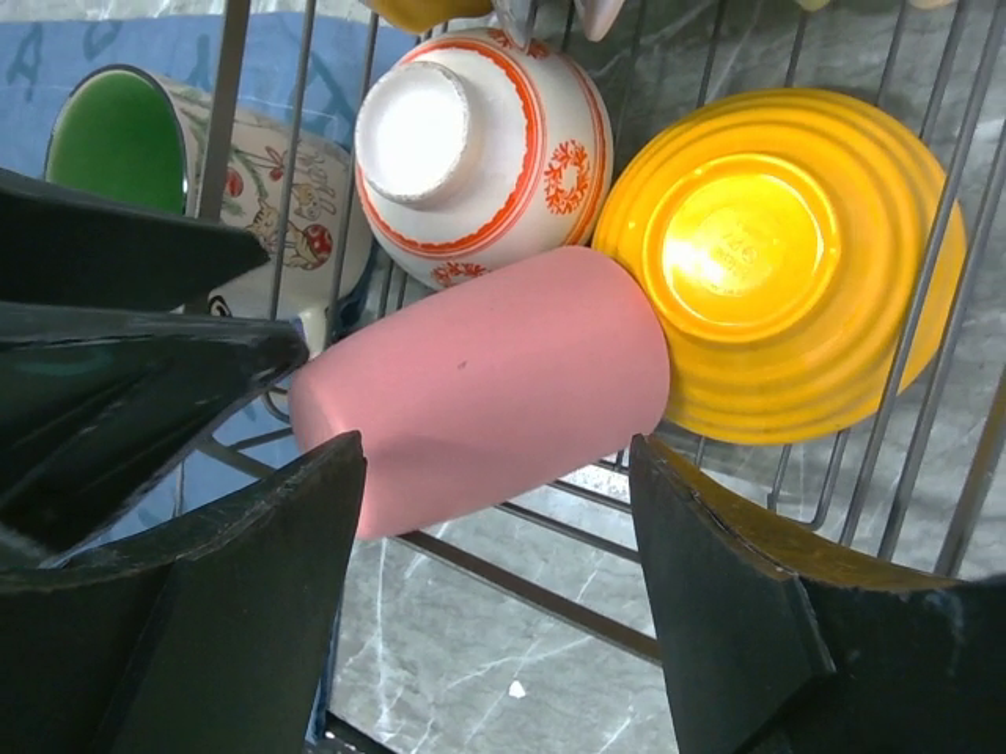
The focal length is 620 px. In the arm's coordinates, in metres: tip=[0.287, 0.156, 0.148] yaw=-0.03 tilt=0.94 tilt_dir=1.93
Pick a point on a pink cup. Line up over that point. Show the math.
Pink cup: pixel (470, 385)
Where the gripper would land: (566, 430)
Offset right in the image ≈ -0.020 m
Offset up in the image ≈ 0.014 m
Image right, in the arm's axes = (cos(yaw), sin(yaw)) = (cos(-0.03), sin(-0.03)) = (1.000, -0.030)
Image up, in the arm's axes = (-sin(yaw), cos(yaw)) = (0.030, 1.000)
Move = offset right * image right + offset up * image up = -0.020 * (1.000, -0.030) + 0.014 * (0.030, 1.000) = (-0.020, 0.015) m
Target = tip + move = (0.287, 0.156) + (-0.020, 0.015) = (0.267, 0.171) m
Length of the move = sqrt((-0.020)^2 + 0.015^2) = 0.025 m
Lined up before the move (within 0.02 m)? 0.025 >= 0.02, so no
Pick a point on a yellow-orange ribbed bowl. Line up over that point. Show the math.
Yellow-orange ribbed bowl: pixel (771, 258)
Where the gripper would land: (566, 430)
Offset right in the image ≈ 0.055 m
Offset up in the image ≈ 0.052 m
Image right, in the arm's axes = (cos(yaw), sin(yaw)) = (cos(-0.03), sin(-0.03)) = (1.000, -0.030)
Image up, in the arm's axes = (-sin(yaw), cos(yaw)) = (0.030, 1.000)
Move = offset right * image right + offset up * image up = 0.055 * (1.000, -0.030) + 0.052 * (0.030, 1.000) = (0.057, 0.050) m
Target = tip + move = (0.287, 0.156) + (0.057, 0.050) = (0.344, 0.206) m
Length of the move = sqrt(0.057^2 + 0.050^2) = 0.076 m
Lined up before the move (within 0.02 m)? 0.076 >= 0.02, so no
